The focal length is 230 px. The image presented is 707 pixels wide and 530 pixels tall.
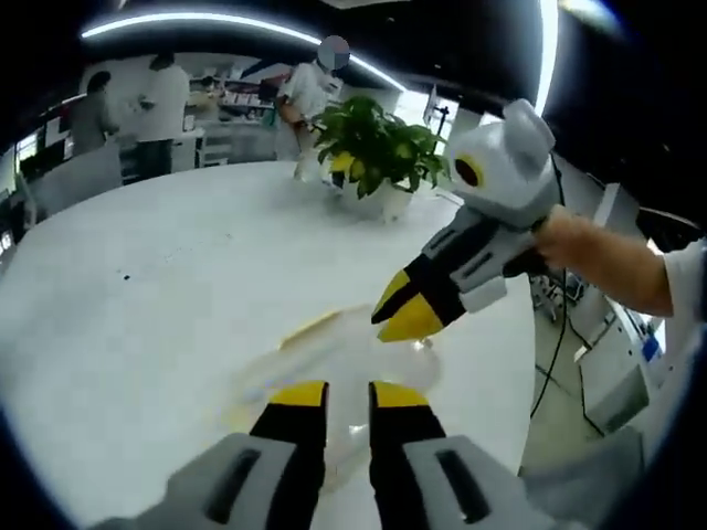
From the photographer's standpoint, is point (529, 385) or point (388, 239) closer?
point (529, 385)

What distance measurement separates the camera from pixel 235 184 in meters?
0.64

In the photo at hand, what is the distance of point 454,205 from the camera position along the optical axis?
1.19 m

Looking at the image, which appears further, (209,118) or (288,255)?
(209,118)

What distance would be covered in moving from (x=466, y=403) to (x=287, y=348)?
9.25 inches

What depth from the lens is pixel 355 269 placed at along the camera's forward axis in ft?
1.36

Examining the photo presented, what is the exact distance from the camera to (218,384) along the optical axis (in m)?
0.19

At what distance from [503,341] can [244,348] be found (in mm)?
421

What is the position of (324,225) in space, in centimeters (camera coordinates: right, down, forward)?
(-5.9, -10.9, 52.6)

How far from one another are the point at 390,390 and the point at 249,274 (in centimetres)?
29.8

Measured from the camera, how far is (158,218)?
389 mm

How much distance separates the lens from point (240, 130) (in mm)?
2123

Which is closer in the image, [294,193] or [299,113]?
[294,193]

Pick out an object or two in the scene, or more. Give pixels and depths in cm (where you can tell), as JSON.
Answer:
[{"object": "potted green plant", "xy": [376, 149], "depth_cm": 47.9}, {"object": "white table", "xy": [144, 287]}, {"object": "clear plastic container", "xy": [315, 348]}]

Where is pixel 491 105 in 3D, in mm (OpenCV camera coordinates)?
(2908, -3461, 3179)

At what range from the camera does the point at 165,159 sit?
67.17 inches

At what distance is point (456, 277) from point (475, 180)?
0.07 m

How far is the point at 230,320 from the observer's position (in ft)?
0.84
